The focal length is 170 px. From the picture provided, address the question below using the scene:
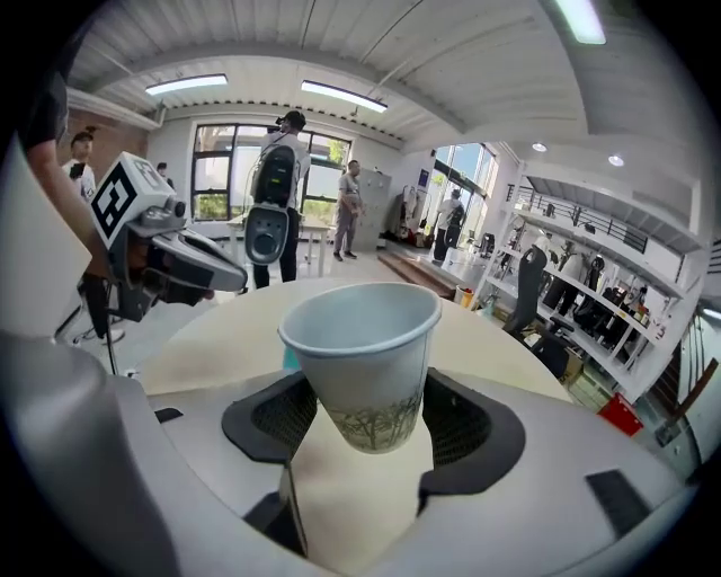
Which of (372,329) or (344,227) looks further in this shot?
(344,227)

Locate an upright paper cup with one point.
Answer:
[363,360]

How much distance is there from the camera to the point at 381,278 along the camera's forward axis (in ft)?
9.41

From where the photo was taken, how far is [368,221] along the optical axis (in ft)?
12.29

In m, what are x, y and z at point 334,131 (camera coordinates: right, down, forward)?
(-0.731, -3.382, 2.865)

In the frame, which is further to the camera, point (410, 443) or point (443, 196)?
point (443, 196)

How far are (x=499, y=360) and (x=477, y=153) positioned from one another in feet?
24.28

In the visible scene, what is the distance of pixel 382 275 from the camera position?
298.7cm

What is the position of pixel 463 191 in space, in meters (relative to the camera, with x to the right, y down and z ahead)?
(3.362, -3.399, 5.038)

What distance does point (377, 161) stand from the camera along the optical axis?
11.533ft

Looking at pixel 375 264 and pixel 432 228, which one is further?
pixel 432 228

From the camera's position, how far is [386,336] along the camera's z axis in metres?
0.10

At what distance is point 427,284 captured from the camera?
2653 mm

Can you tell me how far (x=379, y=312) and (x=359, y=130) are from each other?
4.49 metres

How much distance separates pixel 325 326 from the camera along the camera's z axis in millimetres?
96

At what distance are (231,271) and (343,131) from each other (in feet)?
14.51

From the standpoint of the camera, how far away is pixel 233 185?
2775 millimetres

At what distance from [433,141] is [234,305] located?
4.10 metres
